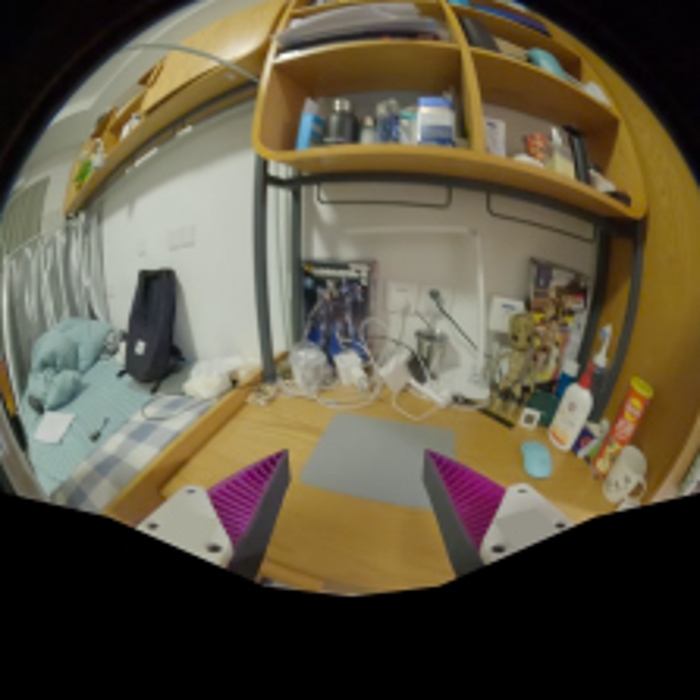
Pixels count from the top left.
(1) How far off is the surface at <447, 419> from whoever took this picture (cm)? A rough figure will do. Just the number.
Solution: 58
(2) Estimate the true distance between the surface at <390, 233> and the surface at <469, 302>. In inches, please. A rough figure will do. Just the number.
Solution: 11
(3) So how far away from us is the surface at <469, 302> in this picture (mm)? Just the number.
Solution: 684
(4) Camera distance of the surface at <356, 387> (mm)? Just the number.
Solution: 703
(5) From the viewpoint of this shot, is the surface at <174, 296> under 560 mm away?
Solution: No.
